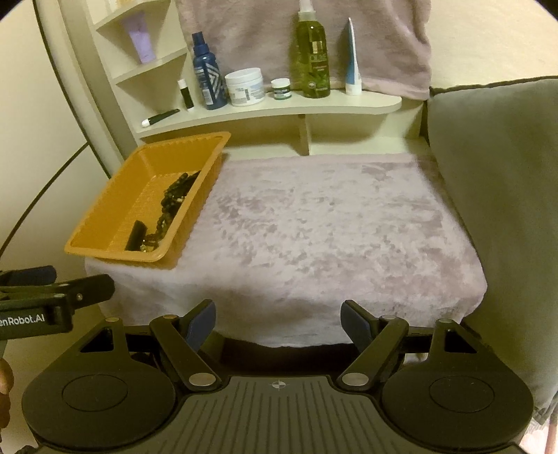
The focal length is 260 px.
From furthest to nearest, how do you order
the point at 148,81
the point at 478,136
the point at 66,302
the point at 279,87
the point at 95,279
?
the point at 148,81, the point at 279,87, the point at 478,136, the point at 95,279, the point at 66,302

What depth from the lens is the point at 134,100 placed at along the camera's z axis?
41.3 centimetres

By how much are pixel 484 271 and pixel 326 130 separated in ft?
1.237

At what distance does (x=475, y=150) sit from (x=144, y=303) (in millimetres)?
521

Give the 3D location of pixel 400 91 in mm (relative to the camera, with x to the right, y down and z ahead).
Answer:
(210, -256, 359)

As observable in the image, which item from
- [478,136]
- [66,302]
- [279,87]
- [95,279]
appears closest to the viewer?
[66,302]

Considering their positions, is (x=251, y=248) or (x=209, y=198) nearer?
(x=251, y=248)

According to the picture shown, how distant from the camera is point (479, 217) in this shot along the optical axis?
9.98 inches

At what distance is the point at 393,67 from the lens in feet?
1.109

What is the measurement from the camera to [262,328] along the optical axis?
31.5 cm

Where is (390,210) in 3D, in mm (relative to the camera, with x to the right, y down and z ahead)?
(151, -42, 328)

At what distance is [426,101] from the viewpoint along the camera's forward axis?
38.0 centimetres

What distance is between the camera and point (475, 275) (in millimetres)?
245

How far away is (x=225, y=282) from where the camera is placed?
0.982ft

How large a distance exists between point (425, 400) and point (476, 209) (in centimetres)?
31.6

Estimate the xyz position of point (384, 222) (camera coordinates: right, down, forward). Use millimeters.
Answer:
(137, -25, 318)

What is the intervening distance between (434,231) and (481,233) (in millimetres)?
66

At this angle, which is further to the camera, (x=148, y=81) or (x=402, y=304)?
(x=148, y=81)

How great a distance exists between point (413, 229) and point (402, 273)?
2.73 inches

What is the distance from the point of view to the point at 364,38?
0.312 m

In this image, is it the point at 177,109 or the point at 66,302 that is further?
the point at 177,109

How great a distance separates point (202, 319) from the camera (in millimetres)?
101

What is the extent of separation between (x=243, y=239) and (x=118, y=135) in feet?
1.683
